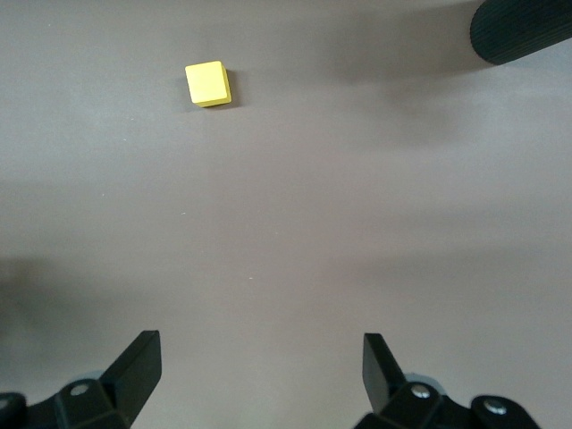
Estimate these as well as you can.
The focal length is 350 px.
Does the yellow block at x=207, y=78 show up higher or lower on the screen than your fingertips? Higher.
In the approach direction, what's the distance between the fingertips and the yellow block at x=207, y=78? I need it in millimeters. 325 mm.
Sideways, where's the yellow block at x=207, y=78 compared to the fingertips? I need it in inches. 3.7 in left.
